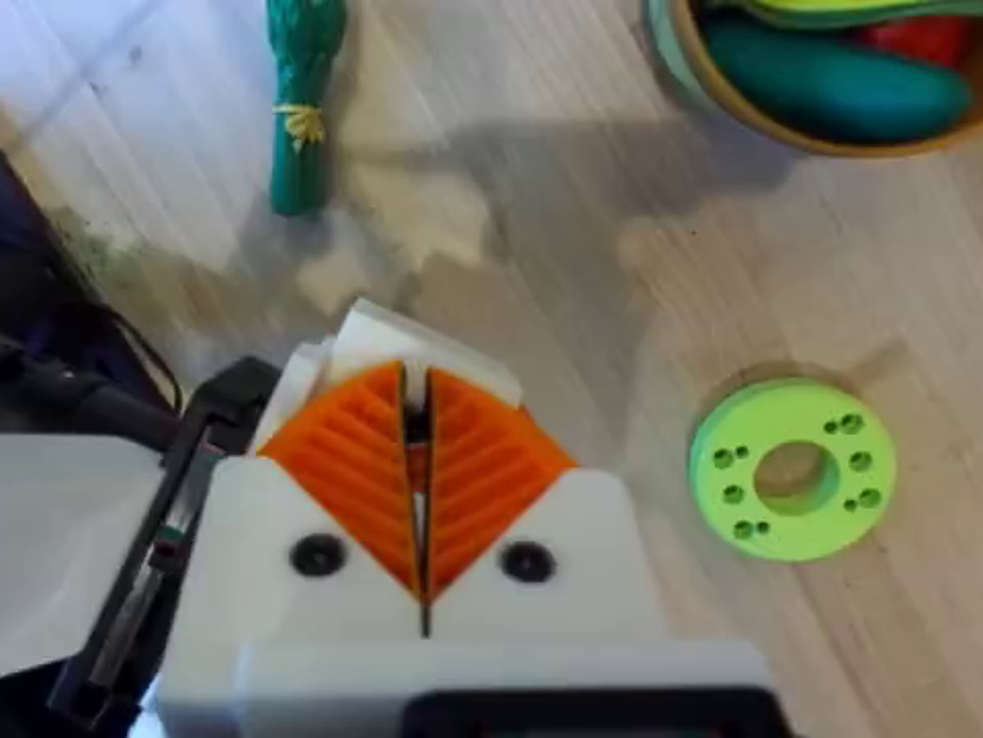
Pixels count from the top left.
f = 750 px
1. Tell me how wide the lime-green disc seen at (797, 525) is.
0.091 m
